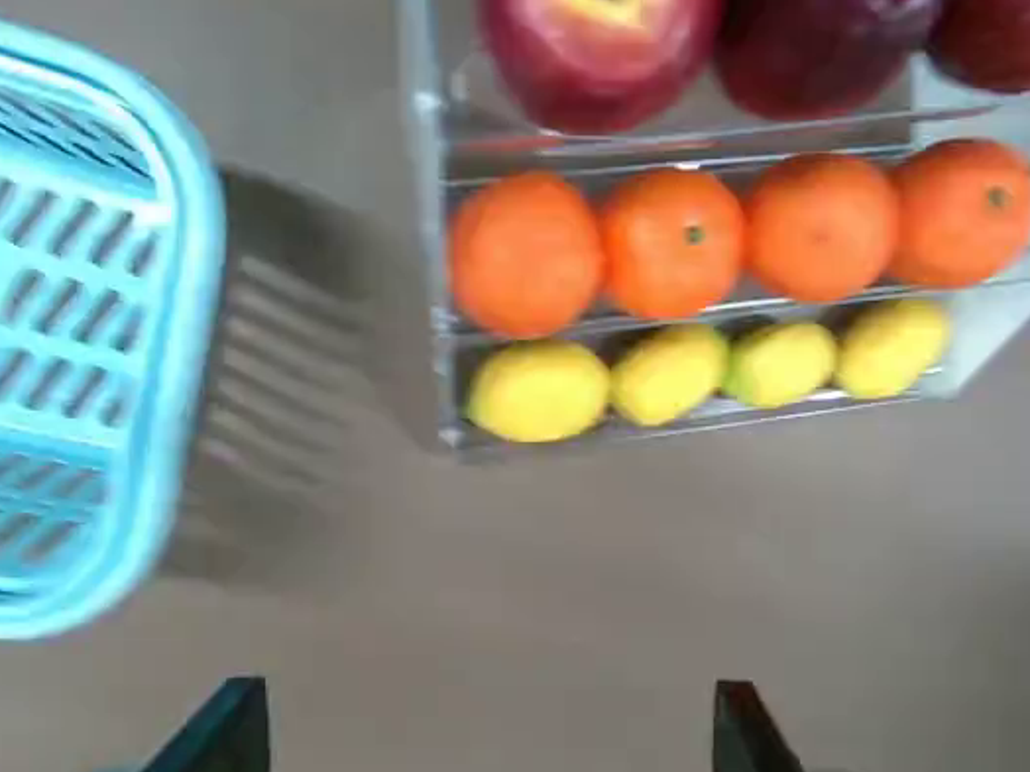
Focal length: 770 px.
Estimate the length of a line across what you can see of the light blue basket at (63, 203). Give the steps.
True size ≈ 22.4 cm
Edge pixels: (64, 44), (64, 629)
Size in pixels = 629 − 44 = 585 px
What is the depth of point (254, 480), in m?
0.487
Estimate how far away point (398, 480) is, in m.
0.501
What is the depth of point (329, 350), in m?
0.478
